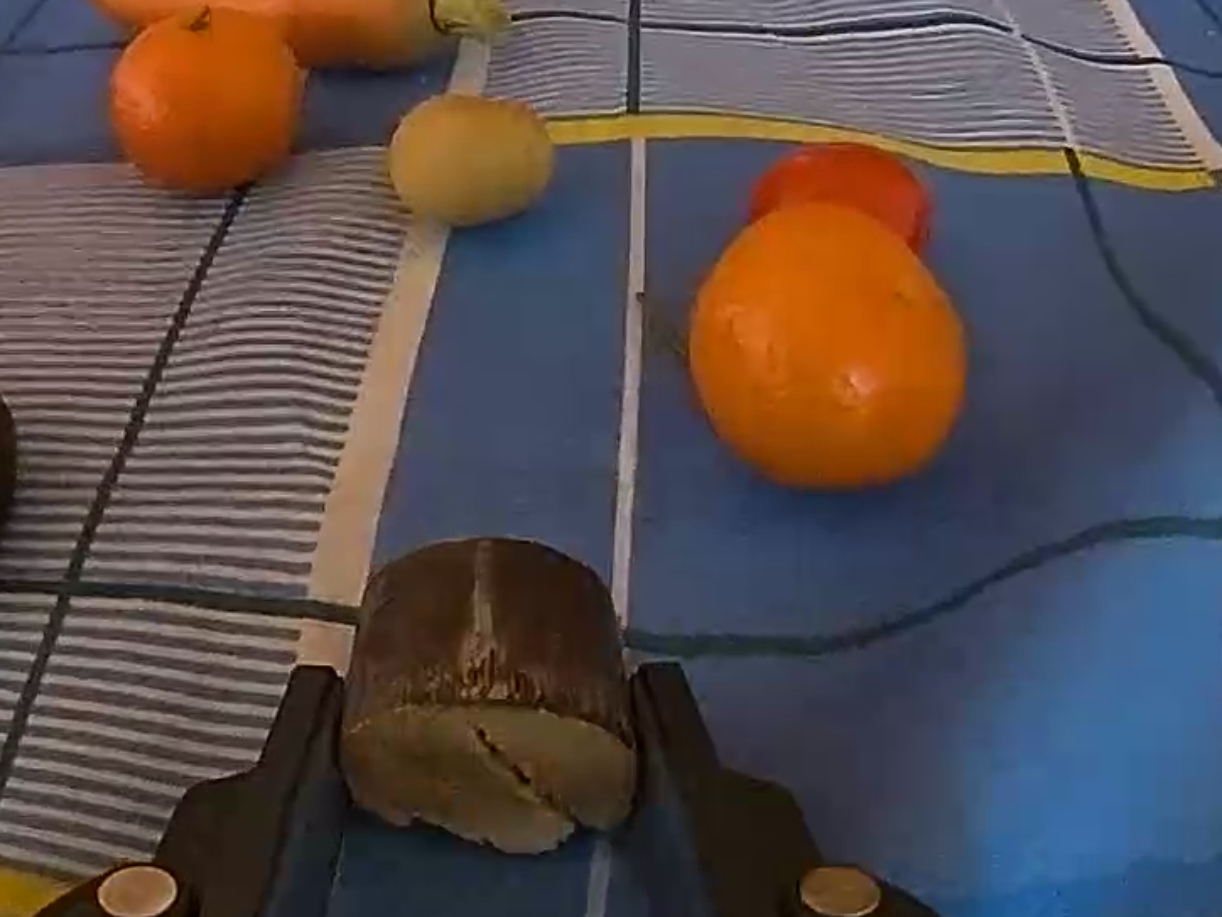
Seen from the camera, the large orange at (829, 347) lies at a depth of 129 millimetres.
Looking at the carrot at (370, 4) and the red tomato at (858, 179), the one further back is the carrot.
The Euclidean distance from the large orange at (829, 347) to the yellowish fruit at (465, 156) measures 78 millimetres.
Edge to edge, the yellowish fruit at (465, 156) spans 29 millimetres.
